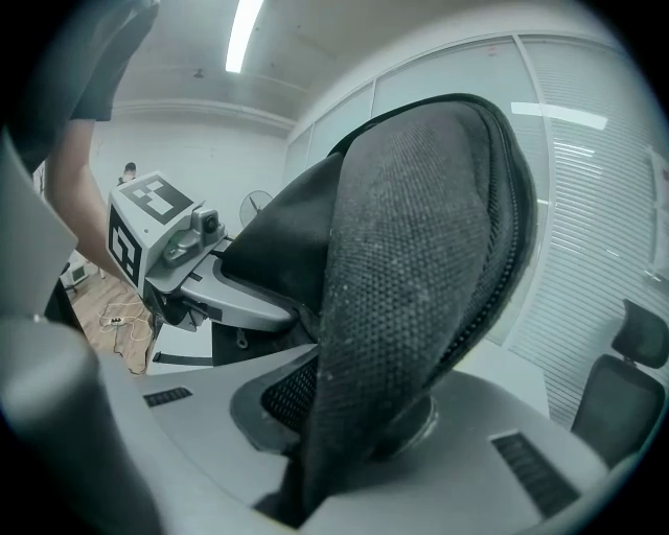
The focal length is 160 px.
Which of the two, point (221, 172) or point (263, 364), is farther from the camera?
point (221, 172)

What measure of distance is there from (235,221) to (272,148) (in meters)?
1.46

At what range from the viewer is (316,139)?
1560 mm

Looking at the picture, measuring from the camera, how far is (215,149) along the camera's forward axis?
195.7 cm

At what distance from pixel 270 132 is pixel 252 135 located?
12.85 inches

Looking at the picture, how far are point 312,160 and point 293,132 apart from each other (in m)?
1.28

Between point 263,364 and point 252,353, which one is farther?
point 252,353

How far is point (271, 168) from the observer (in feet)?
8.02

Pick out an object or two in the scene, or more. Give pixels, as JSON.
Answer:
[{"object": "padded mesh shoulder strap", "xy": [408, 315]}]

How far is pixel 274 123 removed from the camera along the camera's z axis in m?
2.14

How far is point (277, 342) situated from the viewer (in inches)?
4.86

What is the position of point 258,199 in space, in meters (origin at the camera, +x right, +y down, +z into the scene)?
(-1.267, -1.112, 2.343)

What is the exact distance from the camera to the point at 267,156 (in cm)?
235.7

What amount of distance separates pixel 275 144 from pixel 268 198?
43.11 inches

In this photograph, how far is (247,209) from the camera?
2364mm

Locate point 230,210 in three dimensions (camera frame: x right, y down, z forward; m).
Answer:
(-1.813, -0.965, 2.354)

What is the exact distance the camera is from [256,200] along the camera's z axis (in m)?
2.34

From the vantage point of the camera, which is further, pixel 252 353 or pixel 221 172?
pixel 221 172
